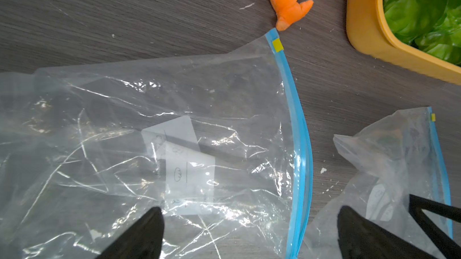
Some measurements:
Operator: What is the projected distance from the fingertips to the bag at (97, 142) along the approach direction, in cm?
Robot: Approximately 9.5 centimeters.
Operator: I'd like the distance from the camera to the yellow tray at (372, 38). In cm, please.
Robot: Close to 26.0 centimeters.
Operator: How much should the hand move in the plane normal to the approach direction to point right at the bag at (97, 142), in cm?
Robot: Move the gripper 15.0 centimeters left and 2.7 centimeters down.
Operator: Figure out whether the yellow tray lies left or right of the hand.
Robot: Confirmed: right.
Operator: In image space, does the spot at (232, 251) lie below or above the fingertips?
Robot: The spot at (232, 251) appears below the fingertips in the picture.
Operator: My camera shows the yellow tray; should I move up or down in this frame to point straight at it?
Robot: Nudge it up.
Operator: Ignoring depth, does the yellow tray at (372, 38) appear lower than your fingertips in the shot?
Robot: No.
